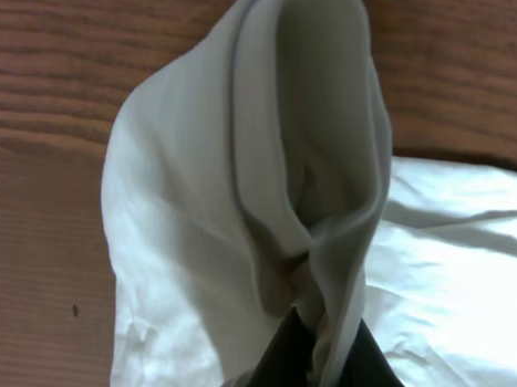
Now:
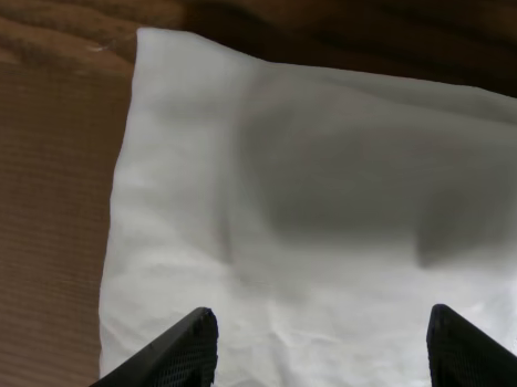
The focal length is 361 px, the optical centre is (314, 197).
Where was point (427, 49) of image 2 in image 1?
[451, 141]
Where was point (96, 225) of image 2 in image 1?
hidden
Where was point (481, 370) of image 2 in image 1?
on the gripper
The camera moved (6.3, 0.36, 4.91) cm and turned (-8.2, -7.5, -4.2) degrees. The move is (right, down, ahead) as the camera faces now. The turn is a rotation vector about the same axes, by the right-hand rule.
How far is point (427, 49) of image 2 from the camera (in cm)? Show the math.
Match in image 1: (451, 141)
Lens distortion: small
Without the rotation = (451, 141) rotated by (8.2, 7.5, 4.2) degrees = (520, 94)
Disparity in x = 520 - 427 = 93 px
Pixels from centre = 520 - 314 = 206 px
Depth = (focal length * move right - pixels from centre * move ahead) / disparity = (361 * 6.3 - 206 * 4.91) / 93 = (2274.3 - 1011.46) / 93 = 1262.84 / 93 = 13.6 cm
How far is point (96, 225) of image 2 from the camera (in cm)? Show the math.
Match in image 1: hidden, so can't triangulate
Depth ~ 17.0 cm
